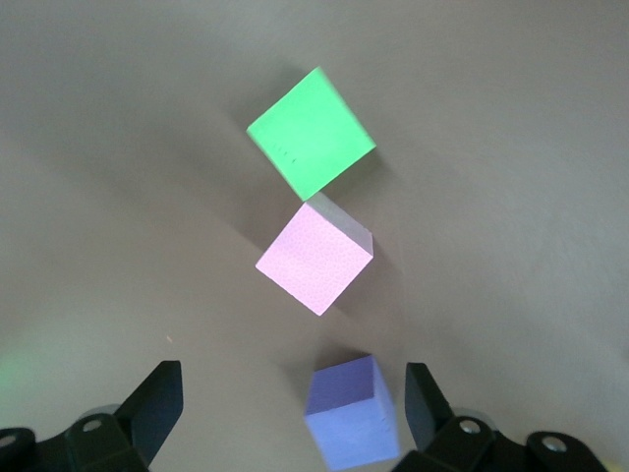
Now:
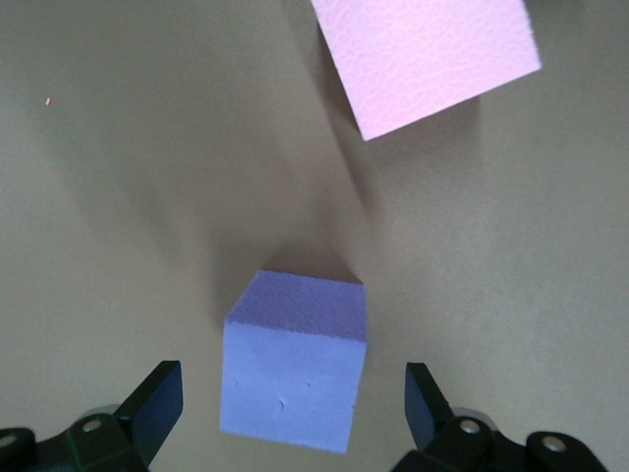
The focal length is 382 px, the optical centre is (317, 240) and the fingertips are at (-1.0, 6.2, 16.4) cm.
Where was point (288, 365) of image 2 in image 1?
[344, 424]
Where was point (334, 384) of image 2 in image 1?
[372, 423]
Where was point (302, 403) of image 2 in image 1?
[362, 440]
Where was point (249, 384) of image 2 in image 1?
[332, 441]
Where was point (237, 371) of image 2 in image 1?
[323, 437]
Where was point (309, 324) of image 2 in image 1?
[344, 399]
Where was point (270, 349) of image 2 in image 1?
[332, 420]
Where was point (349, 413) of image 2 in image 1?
[387, 434]
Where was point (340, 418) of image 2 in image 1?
[385, 439]
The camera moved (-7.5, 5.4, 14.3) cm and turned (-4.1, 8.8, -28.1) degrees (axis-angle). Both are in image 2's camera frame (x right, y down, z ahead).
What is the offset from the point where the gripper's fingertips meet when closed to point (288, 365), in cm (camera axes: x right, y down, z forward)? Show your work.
In image 1: (344, 424)
Lens distortion: small
With the camera's turn undone = (344, 424) rotated by (4.1, -8.8, 28.1) degrees = (205, 373)
Disparity in x = 205 - 288 = -83 px
Pixels from centre = 205 - 317 = -112 px
Depth = (focal length * move right - pixels from centre * move ahead) / disparity = (382 * (-7.5) - (-112) * 14.3) / (-83) = (-2865 - (-1601.6)) / (-83) = -1263.4 / (-83) = 15.2 cm
Right of the camera = (x - centre x) * depth / focal length = (288 - 317) * 15.2 / 382 = -1.2 cm
Down from the camera = (y - centre y) * depth / focal length = (365 - 240) * 15.2 / 382 = 5.0 cm
From the fingertips = (right, down, depth) - fingertips = (-1.2, 5.0, 15.2) - (-1.0, 6.2, 16.4) = (-0.2, -1.2, -1.2) cm
Between the fingers? maybe
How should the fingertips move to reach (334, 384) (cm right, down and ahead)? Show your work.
In image 1: (372, 423)
Lens distortion: small
With the camera's turn undone = (372, 423) rotated by (4.1, -8.8, 28.1) degrees = (231, 383)
Disparity in x = 231 - 334 = -103 px
Pixels from centre = 231 - 317 = -86 px
Depth = (focal length * move right - pixels from centre * move ahead) / disparity = (382 * (-7.5) - (-86) * 14.3) / (-103) = (-2865 - (-1229.8)) / (-103) = -1635.2 / (-103) = 15.9 cm
Right of the camera = (x - centre x) * depth / focal length = (334 - 317) * 15.9 / 382 = 0.7 cm
Down from the camera = (y - centre y) * depth / focal length = (384 - 240) * 15.9 / 382 = 6.0 cm
From the fingertips = (right, down, depth) - fingertips = (0.7, 6.0, 15.9) - (-1.0, 6.2, 16.4) = (1.7, -0.2, -0.5) cm
Between the fingers? yes
